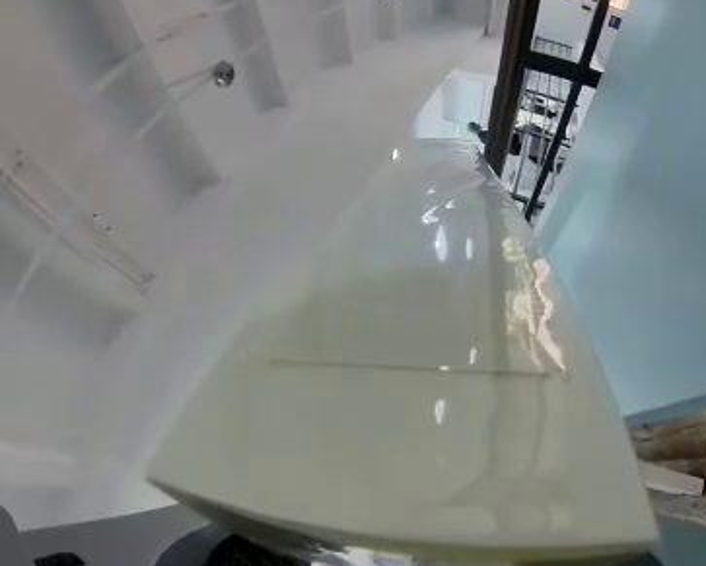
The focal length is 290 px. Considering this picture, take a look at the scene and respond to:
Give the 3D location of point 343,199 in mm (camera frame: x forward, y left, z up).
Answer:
(2447, 88, 688)

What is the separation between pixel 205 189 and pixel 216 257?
876mm

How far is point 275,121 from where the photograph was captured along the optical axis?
3.21m

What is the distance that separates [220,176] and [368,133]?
148.4 cm

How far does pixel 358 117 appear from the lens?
3.11 m

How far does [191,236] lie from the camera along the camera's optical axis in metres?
2.44

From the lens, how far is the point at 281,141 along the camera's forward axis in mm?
2996

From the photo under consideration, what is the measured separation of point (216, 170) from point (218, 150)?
0.31 metres

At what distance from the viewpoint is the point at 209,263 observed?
2.27m

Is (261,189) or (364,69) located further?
(364,69)

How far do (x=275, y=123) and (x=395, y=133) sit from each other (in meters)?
1.33

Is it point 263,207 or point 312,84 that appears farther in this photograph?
point 312,84

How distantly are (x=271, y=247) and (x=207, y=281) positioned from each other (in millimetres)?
542

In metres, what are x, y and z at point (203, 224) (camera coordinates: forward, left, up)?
(2.495, 1.286, 0.522)

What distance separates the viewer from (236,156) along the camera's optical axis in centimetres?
293.0

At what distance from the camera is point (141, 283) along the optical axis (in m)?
2.17

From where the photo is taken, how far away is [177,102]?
6.830 ft

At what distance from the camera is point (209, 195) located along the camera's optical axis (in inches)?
105.40

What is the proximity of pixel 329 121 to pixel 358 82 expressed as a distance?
0.98 metres

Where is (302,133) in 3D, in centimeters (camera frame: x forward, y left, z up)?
(303.2, 55.3, 156.5)
